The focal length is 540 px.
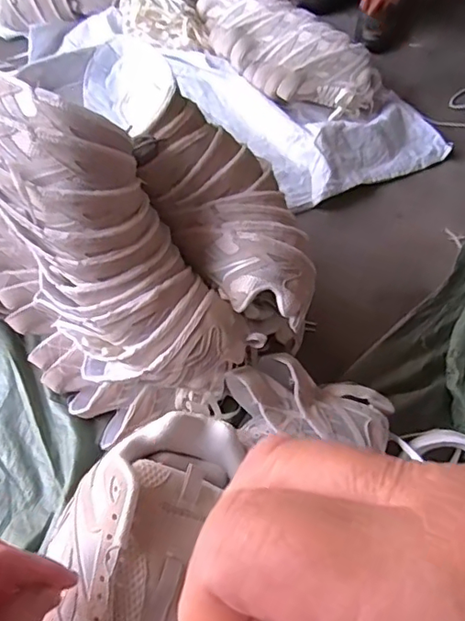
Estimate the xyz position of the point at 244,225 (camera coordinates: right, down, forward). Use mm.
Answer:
(15, -105, 684)

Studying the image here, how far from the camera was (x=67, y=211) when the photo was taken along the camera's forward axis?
0.601 metres

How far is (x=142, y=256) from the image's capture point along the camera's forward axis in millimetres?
650

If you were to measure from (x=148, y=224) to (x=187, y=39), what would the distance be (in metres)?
0.931

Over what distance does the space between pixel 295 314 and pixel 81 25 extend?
3.814 feet

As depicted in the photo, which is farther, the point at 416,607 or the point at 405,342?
the point at 405,342

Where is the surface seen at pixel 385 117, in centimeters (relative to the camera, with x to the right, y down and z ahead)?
(33.7, -42.3, 121.2)

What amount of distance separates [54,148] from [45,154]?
0.046 feet

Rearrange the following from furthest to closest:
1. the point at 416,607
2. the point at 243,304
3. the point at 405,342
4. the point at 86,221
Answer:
the point at 405,342, the point at 243,304, the point at 86,221, the point at 416,607

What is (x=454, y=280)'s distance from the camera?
38.48 inches

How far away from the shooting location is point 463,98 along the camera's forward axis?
4.283ft

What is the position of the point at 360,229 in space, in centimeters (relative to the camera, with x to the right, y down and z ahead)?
(26.0, -16.3, 109.9)

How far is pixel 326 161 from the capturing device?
112.8 centimetres

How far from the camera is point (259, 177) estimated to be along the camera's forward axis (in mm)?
737

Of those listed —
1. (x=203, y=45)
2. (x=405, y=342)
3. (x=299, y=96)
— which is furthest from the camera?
(x=203, y=45)

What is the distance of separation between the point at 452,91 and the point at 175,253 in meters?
0.974

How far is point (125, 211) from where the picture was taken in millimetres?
628

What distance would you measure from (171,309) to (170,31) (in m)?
1.011

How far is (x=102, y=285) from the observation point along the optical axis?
0.638 metres

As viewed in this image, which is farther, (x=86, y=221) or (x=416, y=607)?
(x=86, y=221)

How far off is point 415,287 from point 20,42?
1183 mm

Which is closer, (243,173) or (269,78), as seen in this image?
(243,173)

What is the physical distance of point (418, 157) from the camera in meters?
1.191
